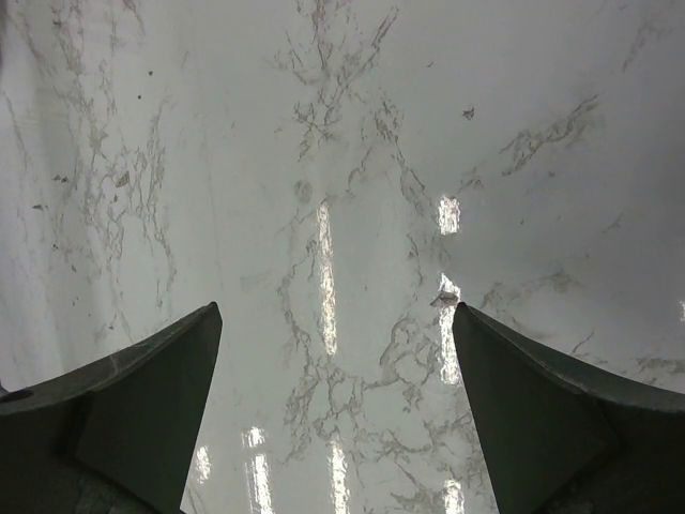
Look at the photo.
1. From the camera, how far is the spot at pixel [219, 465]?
32.8cm.
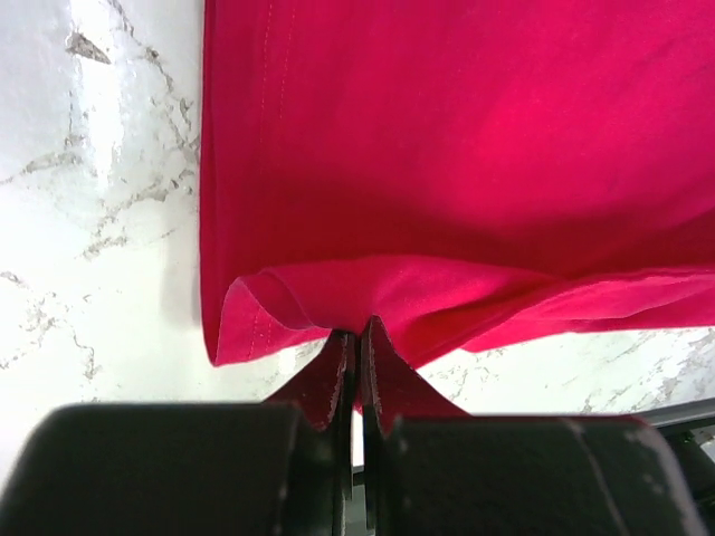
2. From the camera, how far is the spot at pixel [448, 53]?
14.5cm.
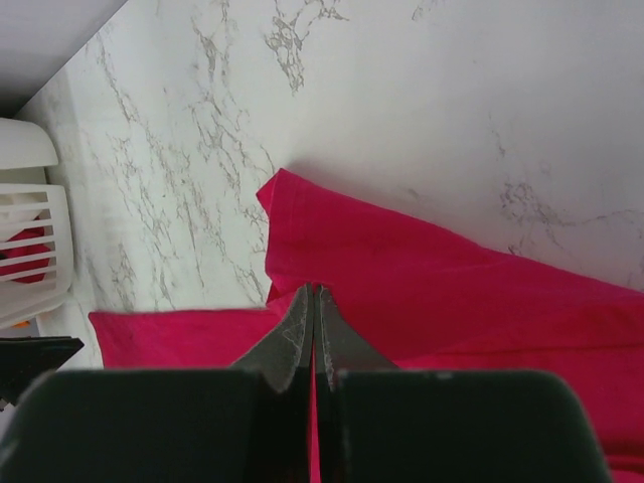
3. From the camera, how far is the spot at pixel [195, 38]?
30.8cm.
